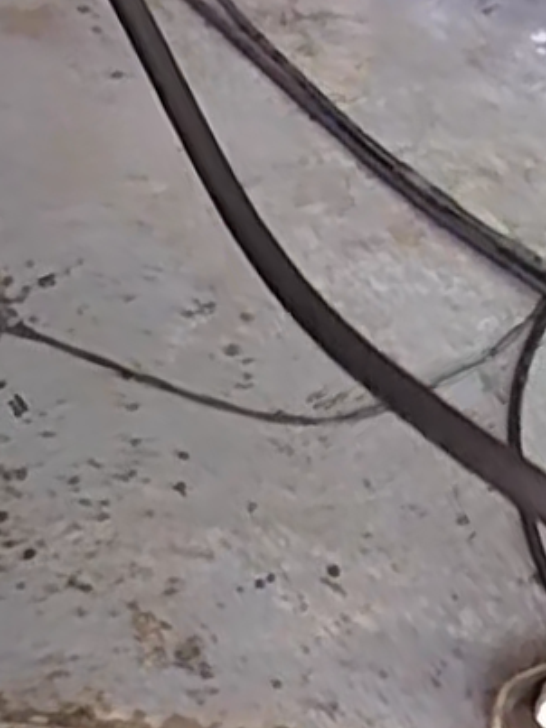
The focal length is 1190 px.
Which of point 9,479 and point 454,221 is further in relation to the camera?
point 454,221

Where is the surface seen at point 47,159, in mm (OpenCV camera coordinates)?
(-261, -238, 1431)

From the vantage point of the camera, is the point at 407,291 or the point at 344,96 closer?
the point at 407,291

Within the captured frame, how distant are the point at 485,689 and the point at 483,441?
72.6 centimetres

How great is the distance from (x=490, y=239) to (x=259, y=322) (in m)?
0.286

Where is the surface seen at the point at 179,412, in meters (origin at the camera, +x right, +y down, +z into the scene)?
(-0.095, 0.051, 1.237)

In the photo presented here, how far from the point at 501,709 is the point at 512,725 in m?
0.016

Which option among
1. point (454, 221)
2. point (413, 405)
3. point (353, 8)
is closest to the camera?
point (413, 405)

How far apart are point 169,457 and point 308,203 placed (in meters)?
0.361

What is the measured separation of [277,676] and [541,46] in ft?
2.872

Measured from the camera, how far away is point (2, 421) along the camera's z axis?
1243 mm

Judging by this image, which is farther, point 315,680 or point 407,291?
point 407,291

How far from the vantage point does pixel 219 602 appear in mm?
1123

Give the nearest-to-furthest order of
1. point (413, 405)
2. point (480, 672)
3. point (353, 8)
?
point (413, 405), point (480, 672), point (353, 8)

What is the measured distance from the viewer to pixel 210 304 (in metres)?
1.306

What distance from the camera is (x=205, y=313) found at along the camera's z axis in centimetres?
130.3

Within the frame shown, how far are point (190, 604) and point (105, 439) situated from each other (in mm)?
201

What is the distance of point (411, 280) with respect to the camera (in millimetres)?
1330

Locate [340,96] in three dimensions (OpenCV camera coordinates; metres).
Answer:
(0.084, -0.326, 1.468)

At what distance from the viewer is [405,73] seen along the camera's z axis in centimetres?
148.6

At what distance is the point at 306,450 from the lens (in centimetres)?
120.0

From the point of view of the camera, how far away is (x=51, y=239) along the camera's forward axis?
4.490 ft

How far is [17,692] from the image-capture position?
3.537ft
